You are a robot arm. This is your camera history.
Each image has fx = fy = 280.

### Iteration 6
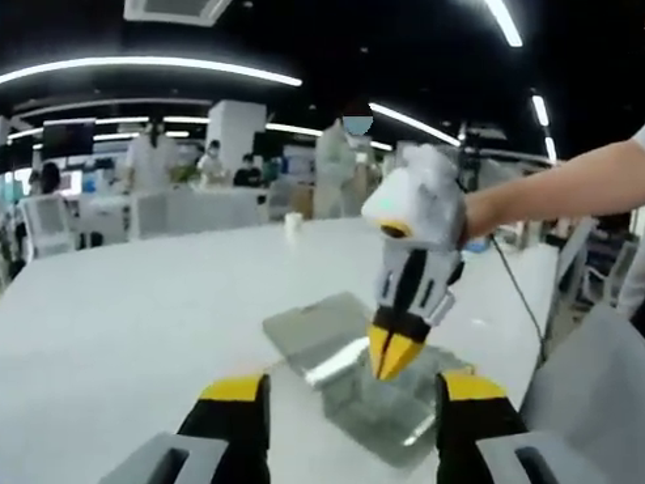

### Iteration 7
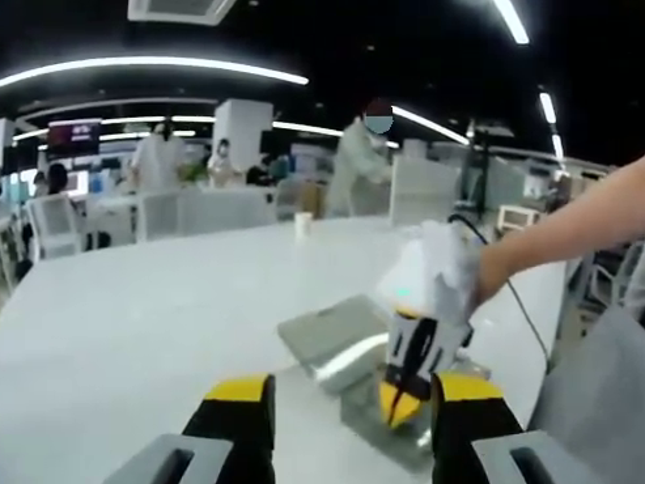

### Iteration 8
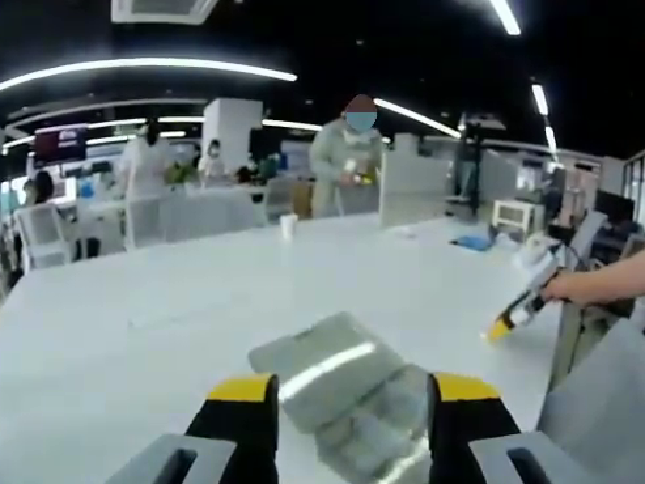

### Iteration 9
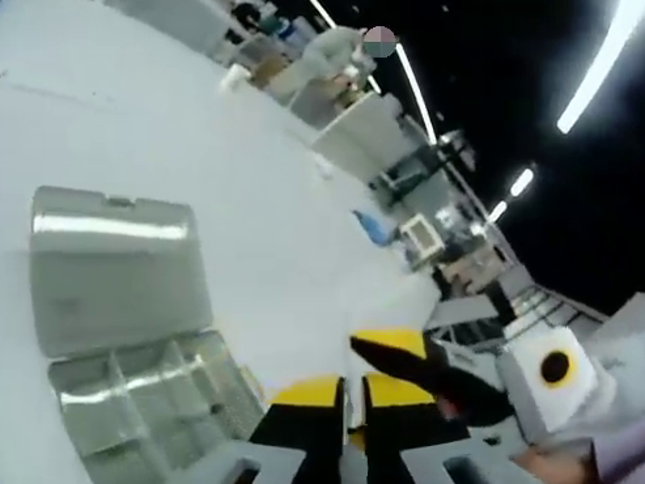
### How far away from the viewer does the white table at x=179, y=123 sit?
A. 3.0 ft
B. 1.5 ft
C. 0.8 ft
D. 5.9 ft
B

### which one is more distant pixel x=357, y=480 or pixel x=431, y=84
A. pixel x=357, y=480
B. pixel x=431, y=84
B

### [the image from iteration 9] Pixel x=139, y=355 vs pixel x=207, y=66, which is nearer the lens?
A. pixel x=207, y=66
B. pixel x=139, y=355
B

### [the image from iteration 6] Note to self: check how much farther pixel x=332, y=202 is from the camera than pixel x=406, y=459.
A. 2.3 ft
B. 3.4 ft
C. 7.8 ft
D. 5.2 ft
D

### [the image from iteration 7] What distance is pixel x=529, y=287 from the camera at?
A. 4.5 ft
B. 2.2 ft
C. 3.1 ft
B

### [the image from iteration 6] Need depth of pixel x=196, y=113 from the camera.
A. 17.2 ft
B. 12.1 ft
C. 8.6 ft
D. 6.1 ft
A

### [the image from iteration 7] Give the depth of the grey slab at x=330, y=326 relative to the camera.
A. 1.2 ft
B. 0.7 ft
A

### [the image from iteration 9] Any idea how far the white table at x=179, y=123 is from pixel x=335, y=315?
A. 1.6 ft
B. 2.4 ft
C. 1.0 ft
A

